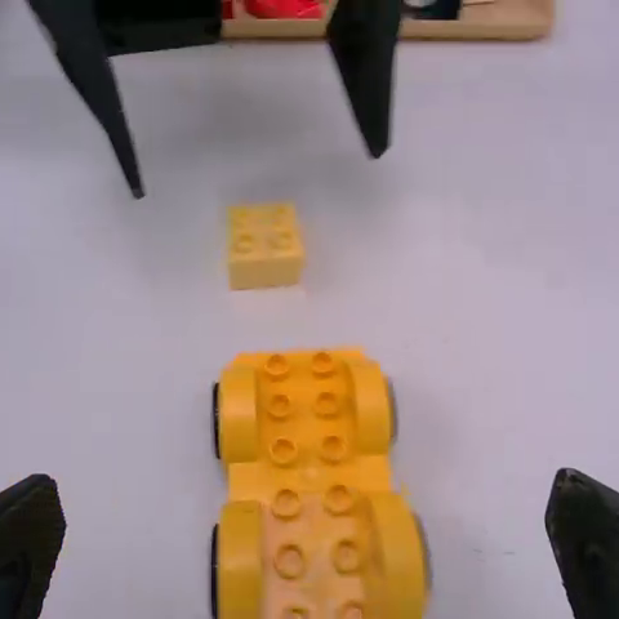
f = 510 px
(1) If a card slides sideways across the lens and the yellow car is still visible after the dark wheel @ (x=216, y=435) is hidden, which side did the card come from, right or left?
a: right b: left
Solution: b
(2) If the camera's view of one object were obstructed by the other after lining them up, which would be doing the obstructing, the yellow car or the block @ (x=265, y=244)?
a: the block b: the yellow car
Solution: b
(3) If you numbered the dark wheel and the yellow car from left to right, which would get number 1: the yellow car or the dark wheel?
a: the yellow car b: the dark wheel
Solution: b
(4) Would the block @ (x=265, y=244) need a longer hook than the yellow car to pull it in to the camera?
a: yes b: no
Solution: a
